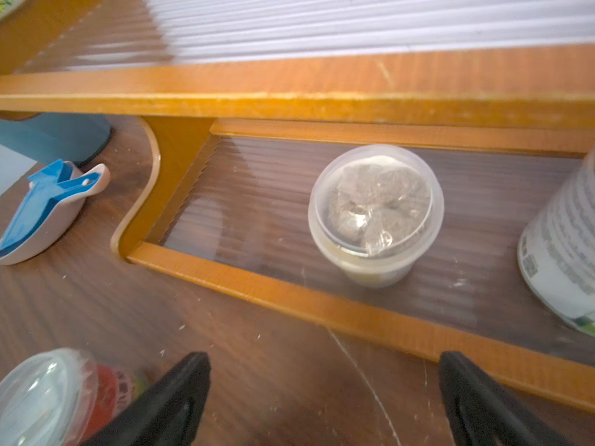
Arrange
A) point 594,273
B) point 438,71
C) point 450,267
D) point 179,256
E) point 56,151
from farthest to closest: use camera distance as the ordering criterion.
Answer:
point 56,151
point 179,256
point 450,267
point 594,273
point 438,71

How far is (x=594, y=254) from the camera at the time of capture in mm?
120

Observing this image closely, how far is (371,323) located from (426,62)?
5.73 inches

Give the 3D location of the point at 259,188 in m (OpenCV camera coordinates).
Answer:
(-0.043, -0.036, 0.287)

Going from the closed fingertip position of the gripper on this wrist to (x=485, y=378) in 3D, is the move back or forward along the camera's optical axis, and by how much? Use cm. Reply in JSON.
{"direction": "back", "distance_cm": 2.5}

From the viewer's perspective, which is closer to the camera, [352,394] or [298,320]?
[352,394]

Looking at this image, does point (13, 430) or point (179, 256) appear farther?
point (179, 256)

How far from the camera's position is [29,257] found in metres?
0.328

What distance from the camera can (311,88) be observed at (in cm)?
7.5

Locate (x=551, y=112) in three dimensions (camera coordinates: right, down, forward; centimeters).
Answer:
(5.9, -2.4, 5.5)

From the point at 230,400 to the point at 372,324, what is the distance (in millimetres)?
121

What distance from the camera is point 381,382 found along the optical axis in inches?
6.66

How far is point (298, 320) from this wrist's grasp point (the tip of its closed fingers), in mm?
113

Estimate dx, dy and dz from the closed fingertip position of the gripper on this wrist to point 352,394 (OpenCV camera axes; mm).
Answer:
(32, 60, 75)

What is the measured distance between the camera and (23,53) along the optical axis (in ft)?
0.569

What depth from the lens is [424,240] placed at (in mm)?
134

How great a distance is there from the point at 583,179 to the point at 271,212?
226mm

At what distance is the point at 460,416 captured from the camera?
0.254 ft

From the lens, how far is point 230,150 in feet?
1.094

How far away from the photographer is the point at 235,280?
0.214 meters

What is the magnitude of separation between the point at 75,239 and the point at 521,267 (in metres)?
0.472

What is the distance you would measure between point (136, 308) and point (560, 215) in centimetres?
34.3

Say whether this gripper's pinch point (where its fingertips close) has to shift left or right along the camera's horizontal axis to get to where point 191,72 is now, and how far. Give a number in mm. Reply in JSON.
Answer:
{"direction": "left", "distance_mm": 46}

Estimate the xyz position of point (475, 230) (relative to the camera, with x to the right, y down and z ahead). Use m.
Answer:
(0.146, 0.006, 0.197)

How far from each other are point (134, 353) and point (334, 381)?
0.590 ft

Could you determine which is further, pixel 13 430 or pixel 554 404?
pixel 13 430

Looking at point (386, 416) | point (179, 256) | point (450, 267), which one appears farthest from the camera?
point (179, 256)
